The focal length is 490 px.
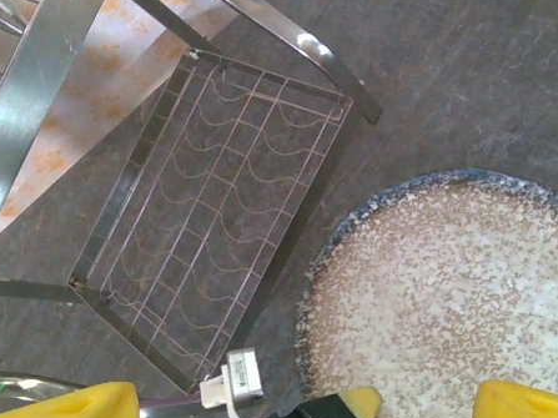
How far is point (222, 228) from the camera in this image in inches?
23.98

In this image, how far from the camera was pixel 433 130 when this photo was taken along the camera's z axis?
52.4 cm

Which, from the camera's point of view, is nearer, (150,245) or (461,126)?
(461,126)

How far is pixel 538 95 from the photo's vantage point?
0.475m

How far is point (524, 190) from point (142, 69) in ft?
1.888

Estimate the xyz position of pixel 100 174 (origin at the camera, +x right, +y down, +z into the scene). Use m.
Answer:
(-0.288, -0.056, 0.804)

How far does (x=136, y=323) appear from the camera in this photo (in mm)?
644

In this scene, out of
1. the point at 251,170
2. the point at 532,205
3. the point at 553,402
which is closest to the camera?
the point at 553,402

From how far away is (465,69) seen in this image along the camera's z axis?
0.523 m

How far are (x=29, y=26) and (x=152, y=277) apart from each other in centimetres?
41.8

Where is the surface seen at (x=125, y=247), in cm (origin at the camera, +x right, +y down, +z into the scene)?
(-21.2, 5.4, 68.4)

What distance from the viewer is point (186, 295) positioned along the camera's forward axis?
0.616 metres

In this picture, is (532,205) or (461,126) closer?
(532,205)

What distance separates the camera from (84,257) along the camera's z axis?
68.2cm

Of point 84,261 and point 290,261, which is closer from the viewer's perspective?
point 290,261

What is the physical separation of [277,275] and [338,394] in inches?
7.22

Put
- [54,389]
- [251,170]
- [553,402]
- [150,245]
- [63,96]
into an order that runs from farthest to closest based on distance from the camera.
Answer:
[63,96] > [150,245] > [251,170] > [54,389] > [553,402]

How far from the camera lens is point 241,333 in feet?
1.717

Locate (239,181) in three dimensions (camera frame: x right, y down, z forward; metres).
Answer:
(-0.049, -0.034, 0.609)

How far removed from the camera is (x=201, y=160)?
2.123 ft

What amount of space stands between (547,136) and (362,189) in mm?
195

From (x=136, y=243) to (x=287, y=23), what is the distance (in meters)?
0.380

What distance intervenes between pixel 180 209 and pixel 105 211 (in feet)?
0.371
